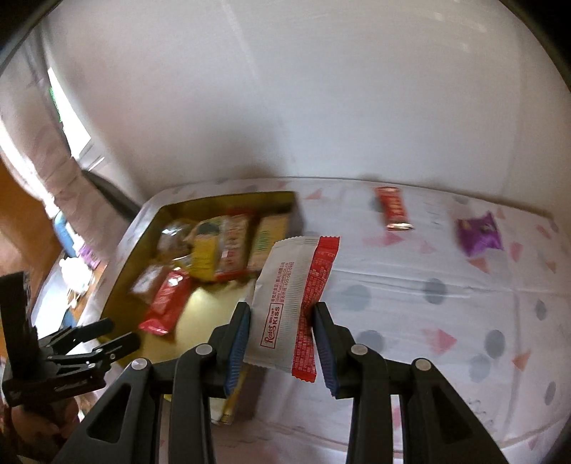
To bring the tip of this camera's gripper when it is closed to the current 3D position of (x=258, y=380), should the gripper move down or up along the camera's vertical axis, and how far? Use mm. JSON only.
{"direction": "down", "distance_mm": 95}

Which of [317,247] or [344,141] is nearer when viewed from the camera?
[317,247]

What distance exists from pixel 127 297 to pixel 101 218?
0.332 m

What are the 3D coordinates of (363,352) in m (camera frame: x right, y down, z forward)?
(0.031, 0.039, 0.071)

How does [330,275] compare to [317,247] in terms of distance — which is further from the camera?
[330,275]

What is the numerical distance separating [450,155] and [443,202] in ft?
0.241

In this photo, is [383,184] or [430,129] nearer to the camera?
[430,129]

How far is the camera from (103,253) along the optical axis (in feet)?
1.569

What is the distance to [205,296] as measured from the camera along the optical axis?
0.909 feet

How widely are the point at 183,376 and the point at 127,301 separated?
34.3 cm

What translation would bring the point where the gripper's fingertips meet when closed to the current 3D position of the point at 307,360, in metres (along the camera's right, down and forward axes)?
(0.011, 0.018, -0.034)

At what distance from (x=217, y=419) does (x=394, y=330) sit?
19.5cm

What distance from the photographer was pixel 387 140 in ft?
0.850

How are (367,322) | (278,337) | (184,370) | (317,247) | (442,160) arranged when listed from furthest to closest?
(442,160) > (367,322) > (317,247) > (278,337) > (184,370)

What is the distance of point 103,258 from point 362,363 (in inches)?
27.47

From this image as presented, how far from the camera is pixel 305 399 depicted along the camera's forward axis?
16.7 cm

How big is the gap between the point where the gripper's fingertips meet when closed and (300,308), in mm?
28

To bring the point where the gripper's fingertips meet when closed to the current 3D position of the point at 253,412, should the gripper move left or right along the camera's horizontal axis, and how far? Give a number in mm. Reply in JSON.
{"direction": "left", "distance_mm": 29}

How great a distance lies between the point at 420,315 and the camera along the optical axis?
17.9cm

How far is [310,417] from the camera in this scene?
15.4 cm

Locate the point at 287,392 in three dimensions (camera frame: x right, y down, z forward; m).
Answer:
(0.005, 0.136, 0.175)

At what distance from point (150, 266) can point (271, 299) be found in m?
0.307

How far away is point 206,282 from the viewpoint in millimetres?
290

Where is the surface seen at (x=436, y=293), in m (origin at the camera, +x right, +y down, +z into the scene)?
(0.162, 0.048, 0.185)

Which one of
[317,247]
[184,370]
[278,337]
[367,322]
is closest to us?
[184,370]

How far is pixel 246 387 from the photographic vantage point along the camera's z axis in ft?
0.616

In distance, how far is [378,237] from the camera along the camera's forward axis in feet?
0.816
